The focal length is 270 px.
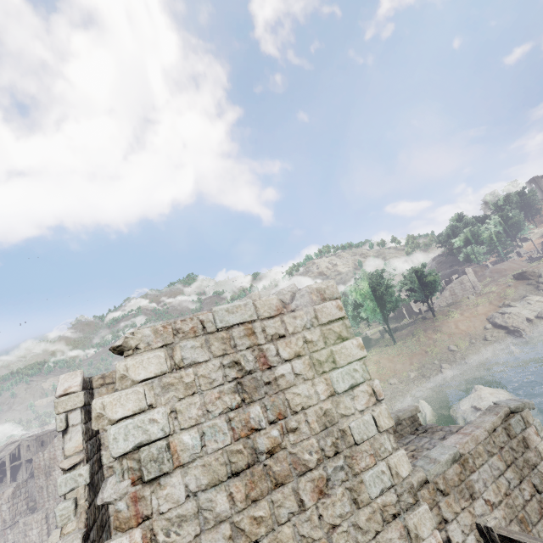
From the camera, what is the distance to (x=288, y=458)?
427cm

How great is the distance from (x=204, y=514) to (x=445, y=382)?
36671 millimetres

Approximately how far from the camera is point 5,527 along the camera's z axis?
99.5 ft

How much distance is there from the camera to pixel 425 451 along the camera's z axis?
8359 mm

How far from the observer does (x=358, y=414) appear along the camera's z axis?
4.94m

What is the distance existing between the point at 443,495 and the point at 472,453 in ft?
4.64

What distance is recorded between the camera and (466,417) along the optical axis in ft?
74.0

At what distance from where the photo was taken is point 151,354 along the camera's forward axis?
13.5 feet

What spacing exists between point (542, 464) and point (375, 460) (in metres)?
6.54

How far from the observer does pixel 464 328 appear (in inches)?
1606

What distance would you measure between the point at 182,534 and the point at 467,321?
4963 cm

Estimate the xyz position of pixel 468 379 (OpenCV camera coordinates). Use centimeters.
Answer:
(2239, 1228, 3081)

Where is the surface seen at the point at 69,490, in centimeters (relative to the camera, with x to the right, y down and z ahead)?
(-438, 475, 588)

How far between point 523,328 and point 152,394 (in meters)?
48.3

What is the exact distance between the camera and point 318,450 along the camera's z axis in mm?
4469

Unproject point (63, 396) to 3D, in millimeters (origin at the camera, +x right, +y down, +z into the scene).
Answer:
(-5176, 3110, 6746)

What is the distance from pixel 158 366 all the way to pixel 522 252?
9646 centimetres

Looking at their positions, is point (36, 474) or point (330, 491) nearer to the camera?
point (330, 491)

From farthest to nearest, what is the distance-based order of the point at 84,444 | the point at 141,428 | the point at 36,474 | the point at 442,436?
the point at 36,474
the point at 442,436
the point at 84,444
the point at 141,428

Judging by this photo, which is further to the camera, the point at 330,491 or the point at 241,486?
the point at 330,491

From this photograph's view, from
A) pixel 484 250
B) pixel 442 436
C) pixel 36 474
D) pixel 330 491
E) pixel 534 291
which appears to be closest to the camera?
pixel 330 491

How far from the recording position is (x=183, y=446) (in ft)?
12.6
